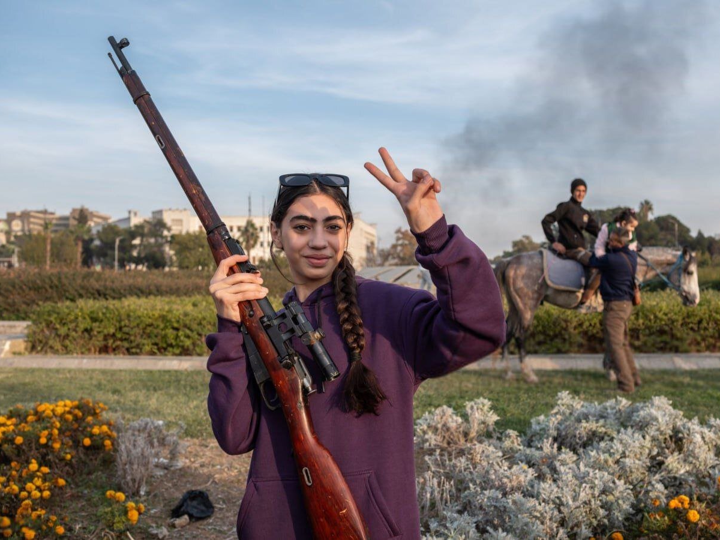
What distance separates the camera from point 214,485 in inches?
240

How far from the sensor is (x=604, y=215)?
37.2 metres

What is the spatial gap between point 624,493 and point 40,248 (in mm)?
73797

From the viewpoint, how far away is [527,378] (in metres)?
10.8

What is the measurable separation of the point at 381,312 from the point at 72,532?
3.60 meters

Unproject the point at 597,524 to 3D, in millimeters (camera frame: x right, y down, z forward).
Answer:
(1516, 1624, 4513)

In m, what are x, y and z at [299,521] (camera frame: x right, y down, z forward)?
(-0.20, 0.84, 2.37)

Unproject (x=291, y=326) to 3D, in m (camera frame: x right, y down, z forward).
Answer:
(-0.23, 0.19, 2.38)

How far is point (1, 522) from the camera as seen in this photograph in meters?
4.18

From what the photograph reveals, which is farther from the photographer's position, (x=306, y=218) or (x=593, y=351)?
(x=593, y=351)

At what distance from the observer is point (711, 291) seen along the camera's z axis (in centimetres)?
1787

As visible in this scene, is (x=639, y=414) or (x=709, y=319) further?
(x=709, y=319)

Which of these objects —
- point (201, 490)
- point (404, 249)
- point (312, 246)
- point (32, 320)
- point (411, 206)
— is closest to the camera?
point (411, 206)

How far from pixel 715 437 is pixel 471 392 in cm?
459

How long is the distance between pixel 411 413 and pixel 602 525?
2736 millimetres

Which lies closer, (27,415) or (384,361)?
(384,361)

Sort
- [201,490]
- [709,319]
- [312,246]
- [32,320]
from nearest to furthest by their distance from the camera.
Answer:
1. [312,246]
2. [201,490]
3. [709,319]
4. [32,320]

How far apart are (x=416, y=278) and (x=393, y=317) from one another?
13.6 meters

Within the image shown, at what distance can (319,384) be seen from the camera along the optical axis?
97.8 inches

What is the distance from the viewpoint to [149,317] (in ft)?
48.5

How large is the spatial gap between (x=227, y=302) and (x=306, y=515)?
761 millimetres

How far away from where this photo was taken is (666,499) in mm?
4713

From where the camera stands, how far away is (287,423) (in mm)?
2373
